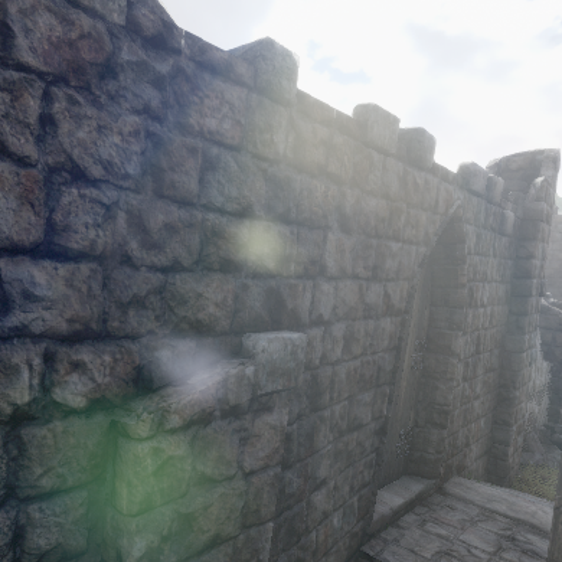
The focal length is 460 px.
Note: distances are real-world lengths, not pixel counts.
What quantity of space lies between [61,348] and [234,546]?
1.91 meters

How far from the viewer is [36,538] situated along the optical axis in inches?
87.5

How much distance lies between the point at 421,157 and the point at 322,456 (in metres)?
3.23

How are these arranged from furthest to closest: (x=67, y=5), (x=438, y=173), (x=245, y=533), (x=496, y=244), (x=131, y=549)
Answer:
(x=496, y=244)
(x=438, y=173)
(x=245, y=533)
(x=131, y=549)
(x=67, y=5)

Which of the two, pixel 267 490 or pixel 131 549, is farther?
pixel 267 490

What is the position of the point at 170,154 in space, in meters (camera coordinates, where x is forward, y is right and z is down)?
(2.70, -0.66, -0.74)

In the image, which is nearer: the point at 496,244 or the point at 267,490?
the point at 267,490

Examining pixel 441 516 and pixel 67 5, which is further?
pixel 441 516

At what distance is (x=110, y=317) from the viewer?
247 cm

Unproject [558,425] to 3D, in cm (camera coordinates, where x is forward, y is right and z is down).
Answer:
(1302, 729, 389)

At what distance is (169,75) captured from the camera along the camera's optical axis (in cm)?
264

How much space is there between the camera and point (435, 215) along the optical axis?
233 inches

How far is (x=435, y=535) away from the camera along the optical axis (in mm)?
6187

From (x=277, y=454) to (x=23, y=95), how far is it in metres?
2.76

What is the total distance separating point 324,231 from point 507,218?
5492mm

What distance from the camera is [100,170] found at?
235cm

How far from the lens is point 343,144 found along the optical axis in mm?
4075

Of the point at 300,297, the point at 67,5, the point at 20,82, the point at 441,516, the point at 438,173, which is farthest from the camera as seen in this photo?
the point at 441,516

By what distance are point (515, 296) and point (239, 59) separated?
8.11 m

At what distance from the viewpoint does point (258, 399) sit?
10.2 ft

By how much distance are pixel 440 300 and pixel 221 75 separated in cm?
531

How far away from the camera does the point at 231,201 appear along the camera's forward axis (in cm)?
309

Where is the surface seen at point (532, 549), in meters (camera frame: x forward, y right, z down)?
(6.17, 3.18, 3.46)
